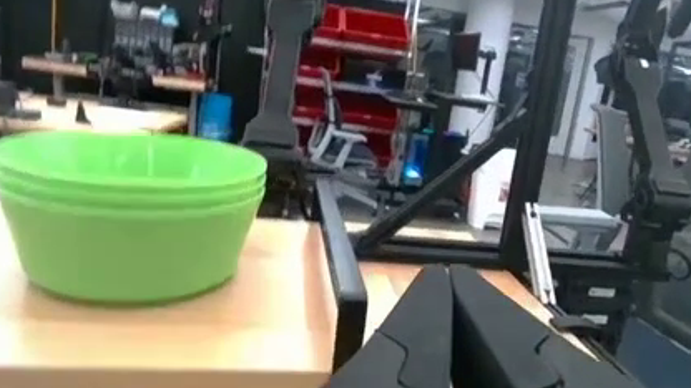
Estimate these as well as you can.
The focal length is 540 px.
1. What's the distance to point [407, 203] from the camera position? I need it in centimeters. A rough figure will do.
75 centimeters or so.
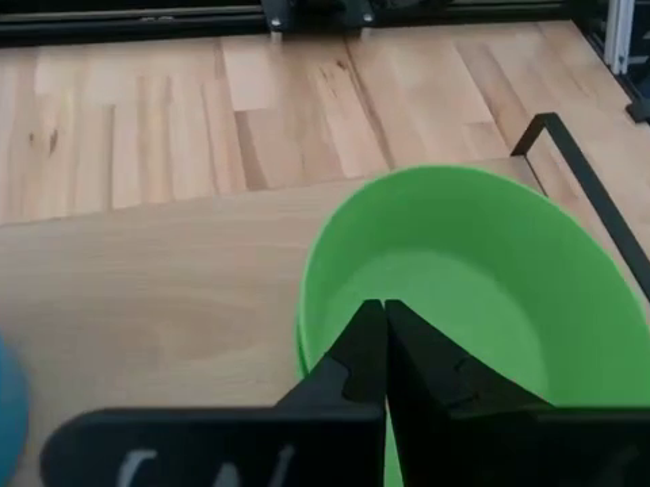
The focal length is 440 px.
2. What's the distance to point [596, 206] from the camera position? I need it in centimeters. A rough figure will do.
20 centimeters or so.
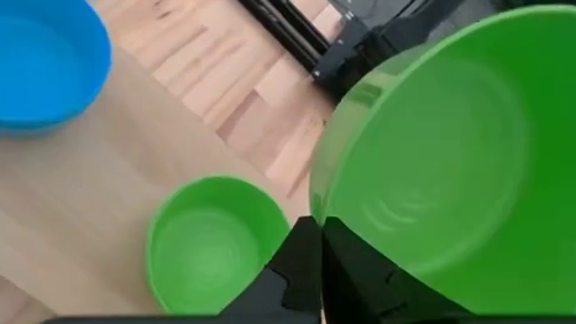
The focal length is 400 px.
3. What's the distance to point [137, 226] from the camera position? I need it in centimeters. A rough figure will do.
31 centimeters or so.
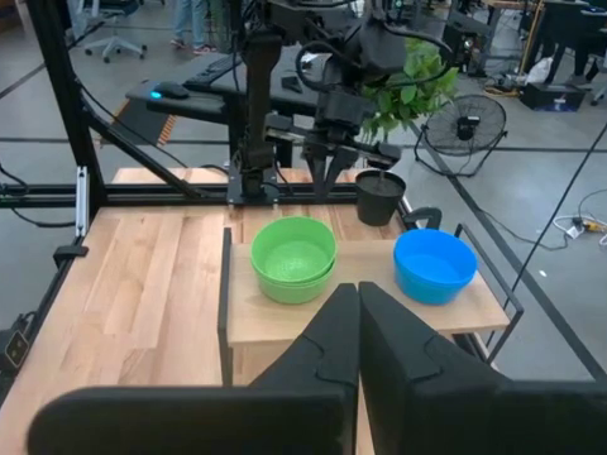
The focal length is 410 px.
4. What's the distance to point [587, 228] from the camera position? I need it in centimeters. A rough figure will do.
247 centimeters or so.
